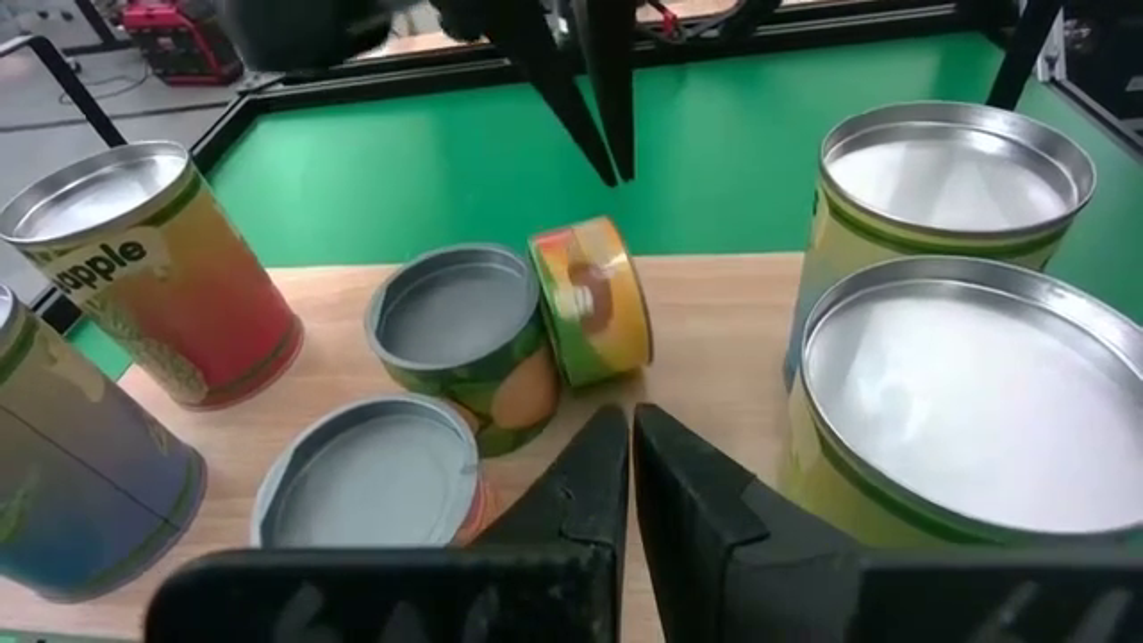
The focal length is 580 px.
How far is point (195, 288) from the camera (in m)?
0.23
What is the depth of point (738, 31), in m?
0.56
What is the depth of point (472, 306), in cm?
21.3
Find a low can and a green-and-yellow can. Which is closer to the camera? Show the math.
Low can: pixel (954, 179), depth ~ 16.1 cm
Green-and-yellow can: pixel (584, 267), depth ~ 20.2 cm
Comparison: 16.1 < 20.2
Closer to the camera: low can
